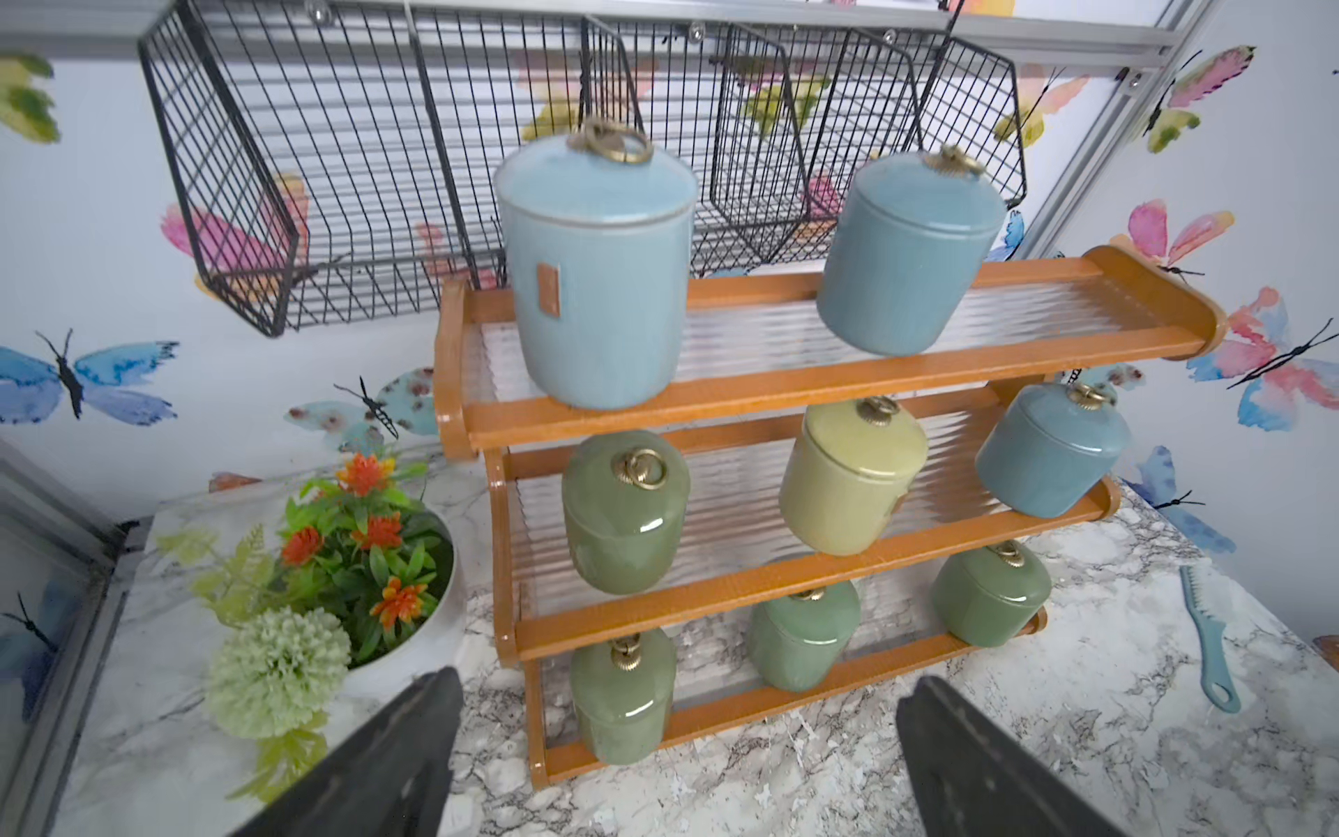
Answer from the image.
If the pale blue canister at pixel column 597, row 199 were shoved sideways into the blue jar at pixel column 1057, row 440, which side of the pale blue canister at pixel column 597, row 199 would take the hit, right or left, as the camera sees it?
right

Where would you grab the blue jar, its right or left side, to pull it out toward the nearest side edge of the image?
right

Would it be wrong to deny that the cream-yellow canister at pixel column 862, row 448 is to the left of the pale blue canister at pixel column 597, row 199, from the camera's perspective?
no

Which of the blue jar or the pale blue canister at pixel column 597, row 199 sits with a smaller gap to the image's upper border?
the pale blue canister

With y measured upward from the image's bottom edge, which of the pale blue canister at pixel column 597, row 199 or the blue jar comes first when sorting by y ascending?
the blue jar

